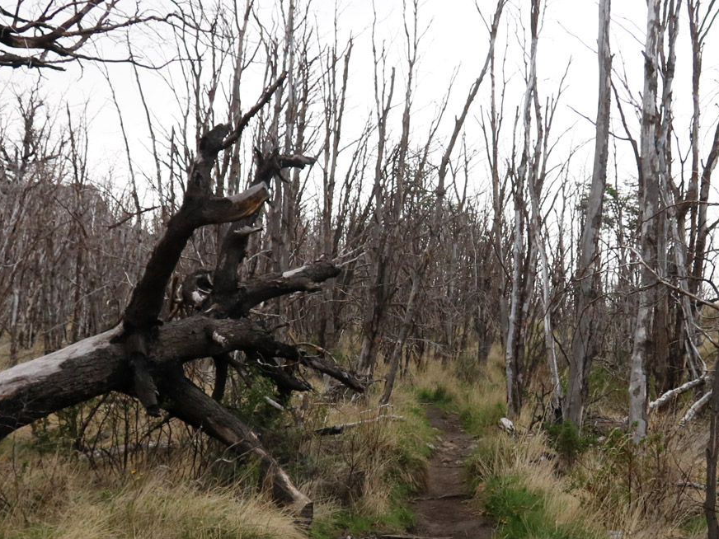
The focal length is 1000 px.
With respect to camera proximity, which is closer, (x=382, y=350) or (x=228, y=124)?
(x=228, y=124)

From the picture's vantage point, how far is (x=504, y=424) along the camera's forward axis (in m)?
13.5

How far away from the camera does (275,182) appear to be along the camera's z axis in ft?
47.1

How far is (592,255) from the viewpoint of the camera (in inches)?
445

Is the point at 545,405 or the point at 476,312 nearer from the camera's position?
the point at 545,405

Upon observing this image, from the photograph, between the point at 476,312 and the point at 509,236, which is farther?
the point at 476,312

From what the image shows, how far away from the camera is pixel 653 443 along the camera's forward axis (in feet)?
26.3

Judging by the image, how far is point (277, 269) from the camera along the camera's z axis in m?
13.3

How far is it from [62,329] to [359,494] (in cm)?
1013

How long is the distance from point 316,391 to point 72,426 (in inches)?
127

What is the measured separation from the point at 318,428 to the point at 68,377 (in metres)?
3.05

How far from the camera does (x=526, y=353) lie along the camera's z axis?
1916 cm

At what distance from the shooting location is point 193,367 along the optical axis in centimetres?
1242

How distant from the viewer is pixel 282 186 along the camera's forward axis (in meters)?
14.0

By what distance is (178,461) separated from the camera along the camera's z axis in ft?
29.7

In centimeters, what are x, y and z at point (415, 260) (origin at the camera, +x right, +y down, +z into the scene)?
(86, -12, 1529)

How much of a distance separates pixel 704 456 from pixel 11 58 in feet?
34.0

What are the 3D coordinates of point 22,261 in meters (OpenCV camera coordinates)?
(-3.93, -0.07, 12.02)

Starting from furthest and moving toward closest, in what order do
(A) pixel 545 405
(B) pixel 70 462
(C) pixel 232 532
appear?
1. (A) pixel 545 405
2. (B) pixel 70 462
3. (C) pixel 232 532

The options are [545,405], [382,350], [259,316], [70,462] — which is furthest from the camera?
[382,350]

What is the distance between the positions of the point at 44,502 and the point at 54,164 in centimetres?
1140

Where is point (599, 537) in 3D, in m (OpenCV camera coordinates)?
(1.80, 2.01, 7.25)

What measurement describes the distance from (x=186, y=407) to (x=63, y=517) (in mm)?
1995
